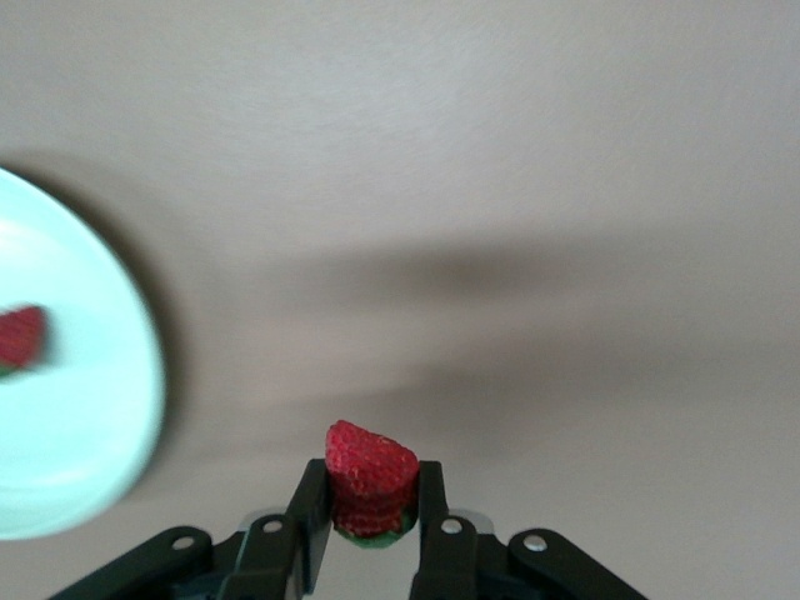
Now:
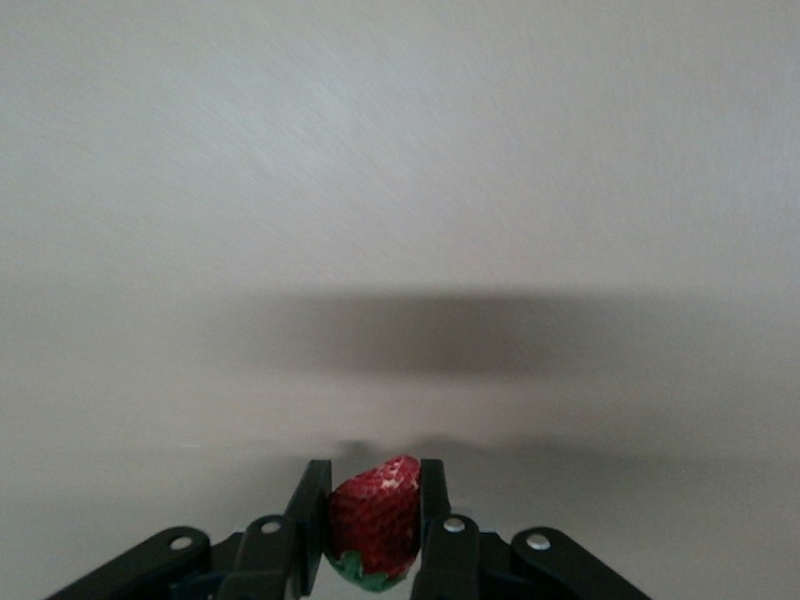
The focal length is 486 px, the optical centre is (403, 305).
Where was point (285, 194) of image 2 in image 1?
[667, 201]
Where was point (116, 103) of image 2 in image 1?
[541, 156]
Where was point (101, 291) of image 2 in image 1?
[533, 293]
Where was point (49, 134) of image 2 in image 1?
[492, 187]
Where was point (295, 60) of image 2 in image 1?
[673, 102]
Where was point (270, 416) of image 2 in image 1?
[659, 361]
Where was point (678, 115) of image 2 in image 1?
out of view
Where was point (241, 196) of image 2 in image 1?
[635, 208]
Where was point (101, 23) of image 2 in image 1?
[529, 101]
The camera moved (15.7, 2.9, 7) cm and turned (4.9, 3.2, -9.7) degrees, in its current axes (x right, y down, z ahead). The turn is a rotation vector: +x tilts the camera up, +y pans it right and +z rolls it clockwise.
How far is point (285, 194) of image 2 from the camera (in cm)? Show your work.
In image 1: (667, 201)
Lens distortion: small
With the camera's turn undone = (667, 201) rotated by (-4.9, -3.2, 9.7) degrees = (640, 288)
Shift in x = 640 − 285 = 355 px
Pixels from centre = 640 − 403 = 237 px
Depth = (focal length × move right − pixels from centre × move ahead) ÷ shift = (486 × 15.7 − 237 × 7) ÷ 355 = (7630.2 − 1659) ÷ 355 = 5971.2 ÷ 355 = 16.8 cm
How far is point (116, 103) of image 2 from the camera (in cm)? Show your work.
In image 1: (541, 156)
Lens distortion: small
With the camera's turn undone = (541, 156) rotated by (-4.9, -3.2, 9.7) degrees = (529, 224)
Shift in x = 529 − 116 = 413 px
Pixels from centre = 529 − 403 = 126 px
Depth = (focal length × move right − pixels from centre × move ahead) ÷ shift = (486 × 15.7 − 126 × 7) ÷ 413 = (7630.2 − 882) ÷ 413 = 6748.2 ÷ 413 = 16.3 cm
